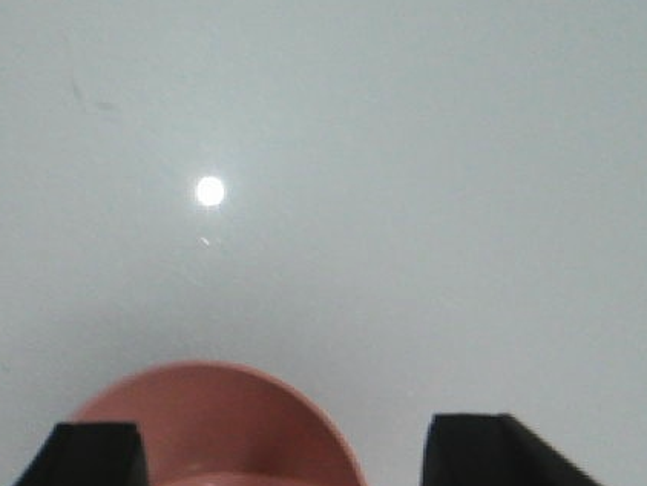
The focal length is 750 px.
What distance is point (x=538, y=480) from the camera at? (Unit: cm)
About 9.2 cm.
Who's closer to the camera, point (x=198, y=471) or point (x=147, y=123)?
Pretty sure it's point (x=198, y=471).
What distance is there between point (x=538, y=480) and point (x=538, y=200)? (Unit: cm)
About 34.4 cm apart.
How far into the scene is point (x=253, y=28), counting from the camera? (Unit: cm)
I'd say 46.4 cm.
Give me the depth of point (x=621, y=144). (Unit: cm)
About 43.9 cm.
